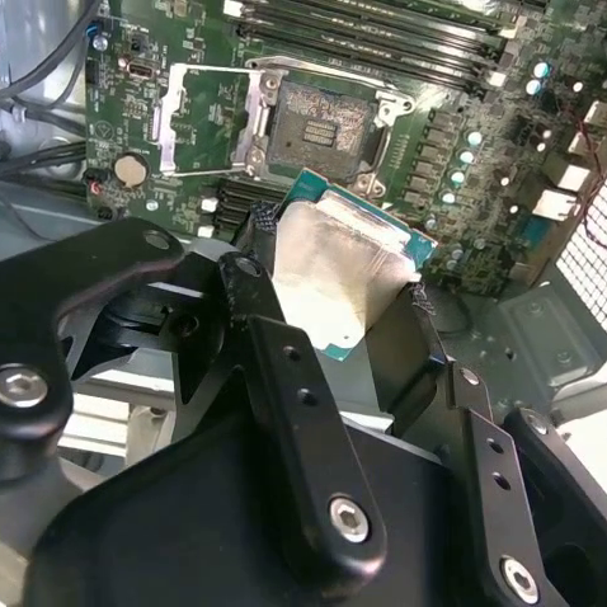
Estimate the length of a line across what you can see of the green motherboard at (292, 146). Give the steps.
Physical span ≈ 29.9 cm
Edges: (88, 146), (572, 146)
Apparent span = 572 − 88 = 484 px
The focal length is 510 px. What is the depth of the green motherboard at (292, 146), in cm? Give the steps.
Depth = focal length × physical span ÷ apparent span = 510 × 29.9 ÷ 484 = 31.5 cm
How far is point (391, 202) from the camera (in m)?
0.34
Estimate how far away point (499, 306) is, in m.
0.33
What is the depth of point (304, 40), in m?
0.28
